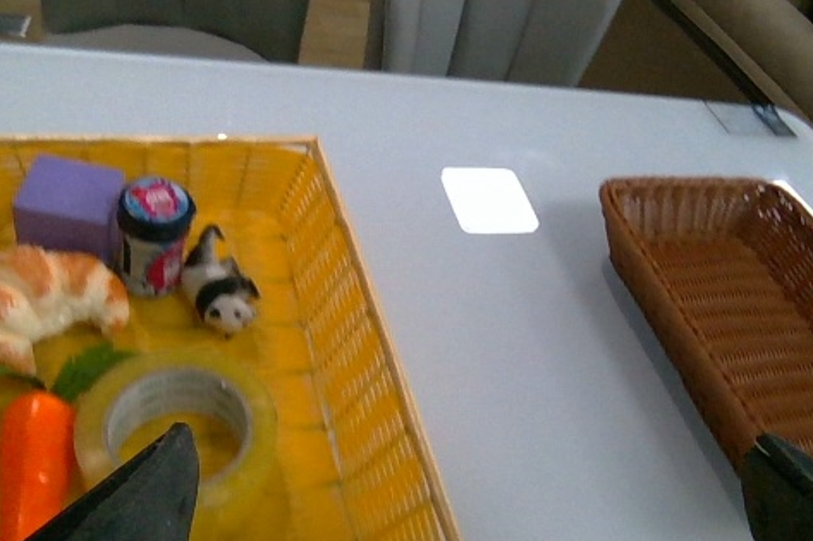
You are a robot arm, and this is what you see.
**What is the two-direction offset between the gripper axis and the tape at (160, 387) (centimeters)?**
left: 15.3 / down: 17.6

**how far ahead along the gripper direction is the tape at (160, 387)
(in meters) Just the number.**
0.255

